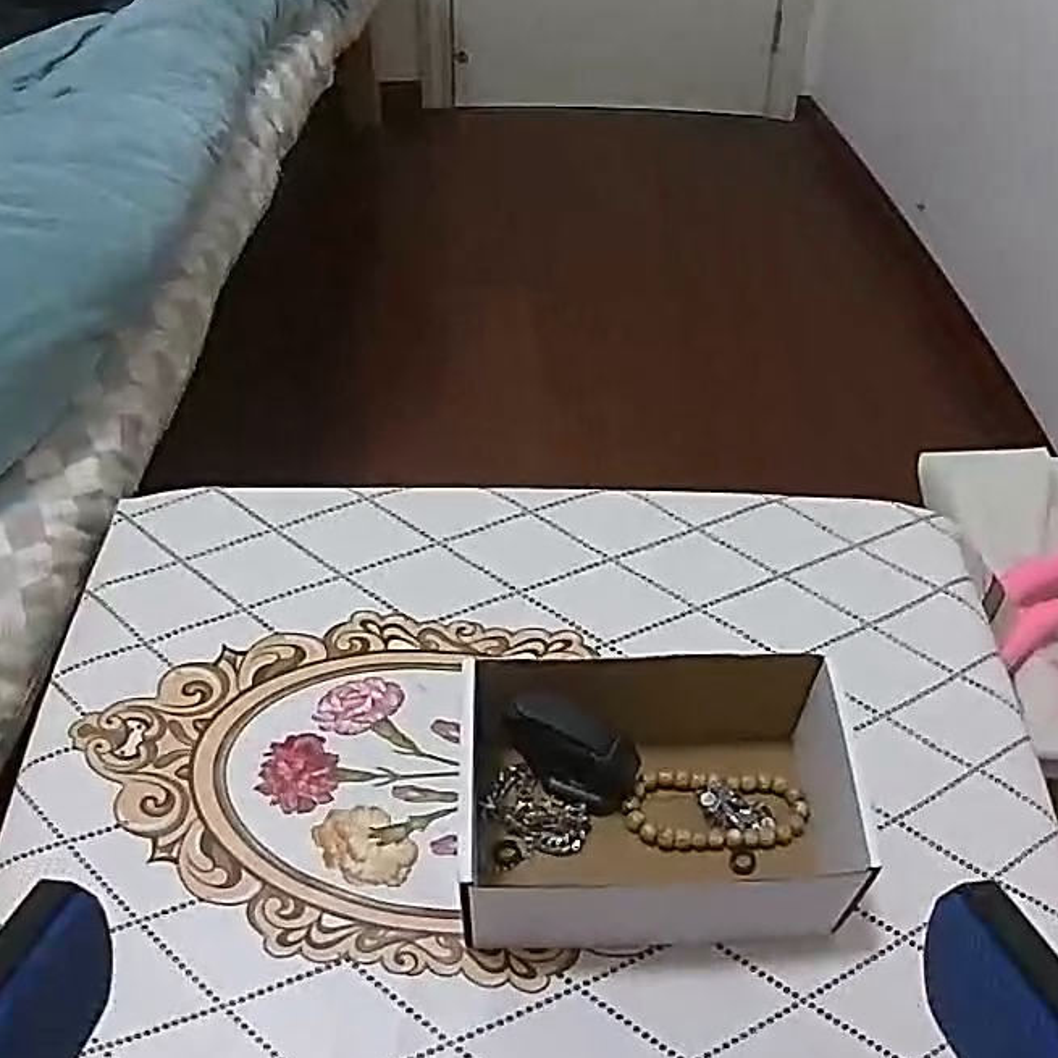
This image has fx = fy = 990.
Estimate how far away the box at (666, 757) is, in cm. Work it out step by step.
True size ≈ 13.4 cm
Endpoints: (665, 656), (670, 942)
Size in the image = √((670 − 665)² + (942 − 656)²) = 286 px
Distance = focal length × true size ÷ size in the image = 990 × 13.4 ÷ 286 = 46.4 cm
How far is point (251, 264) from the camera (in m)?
1.672
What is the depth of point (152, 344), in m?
0.767
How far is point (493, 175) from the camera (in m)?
1.937
